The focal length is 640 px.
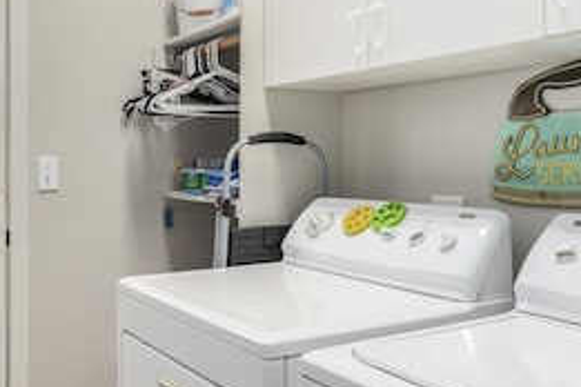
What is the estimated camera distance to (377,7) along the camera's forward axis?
5.26ft

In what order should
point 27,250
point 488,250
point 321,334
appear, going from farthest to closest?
point 27,250
point 488,250
point 321,334

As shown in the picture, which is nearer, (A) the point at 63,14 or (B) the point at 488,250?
(B) the point at 488,250

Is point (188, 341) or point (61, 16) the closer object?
point (188, 341)

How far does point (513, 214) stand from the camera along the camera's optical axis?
1731 millimetres

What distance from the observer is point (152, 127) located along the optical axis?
246 cm

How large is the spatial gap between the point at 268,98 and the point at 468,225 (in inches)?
31.1

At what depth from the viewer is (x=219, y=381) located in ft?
4.00

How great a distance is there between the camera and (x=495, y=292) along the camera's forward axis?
1490mm

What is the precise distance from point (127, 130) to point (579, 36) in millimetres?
1635

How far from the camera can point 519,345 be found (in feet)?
3.77

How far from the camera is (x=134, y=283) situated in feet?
5.12

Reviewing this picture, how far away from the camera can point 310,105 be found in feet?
7.05

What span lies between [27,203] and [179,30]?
0.89 m

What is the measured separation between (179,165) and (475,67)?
1.26 metres

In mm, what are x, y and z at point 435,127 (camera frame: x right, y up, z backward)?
(421, 200, -1940)

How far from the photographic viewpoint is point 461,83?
6.09 ft

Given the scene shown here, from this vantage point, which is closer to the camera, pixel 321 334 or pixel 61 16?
pixel 321 334

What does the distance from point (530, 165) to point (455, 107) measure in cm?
30

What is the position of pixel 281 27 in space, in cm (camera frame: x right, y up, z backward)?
(-3, 51, -192)

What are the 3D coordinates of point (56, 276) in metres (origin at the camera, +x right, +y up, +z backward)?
(-0.86, -0.30, -2.27)

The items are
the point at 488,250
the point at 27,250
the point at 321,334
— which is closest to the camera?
the point at 321,334

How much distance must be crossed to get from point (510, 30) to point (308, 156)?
3.07ft
